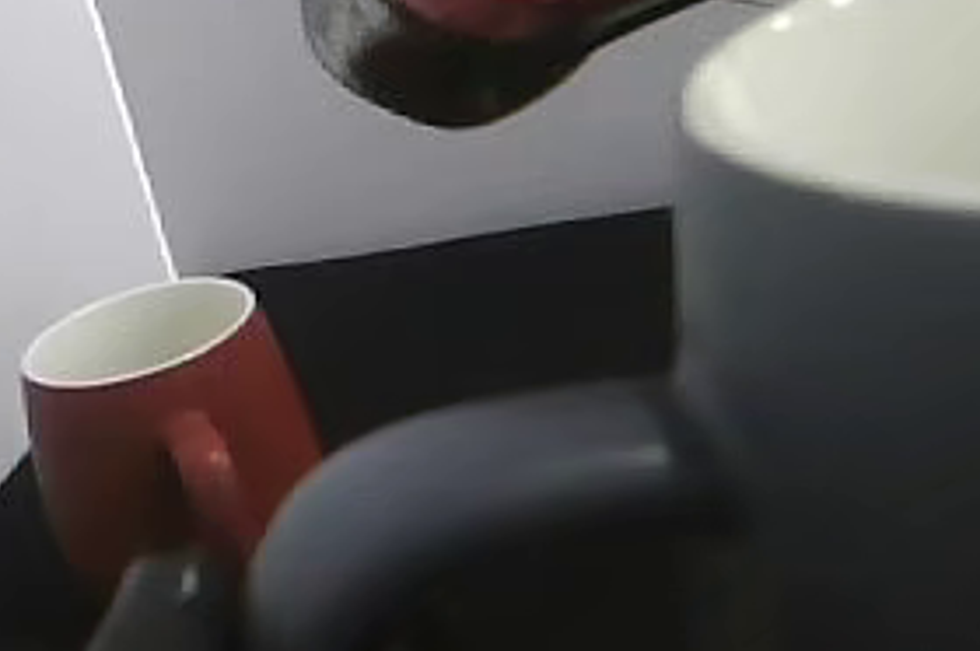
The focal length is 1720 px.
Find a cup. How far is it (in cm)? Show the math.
Location: (173, 432)
Edges: (35, 469), (298, 394)
Size in pixels = √((298 − 35)² + (469 − 394)²) = 273 px
Actual size ≈ 8.0 cm
Distance from the camera = focal length × actual size ÷ size in pixels = 1720 × 8.0 ÷ 273 = 50.4 cm
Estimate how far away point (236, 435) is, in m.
0.488
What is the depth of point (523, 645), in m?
0.440
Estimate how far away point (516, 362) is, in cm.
59.7
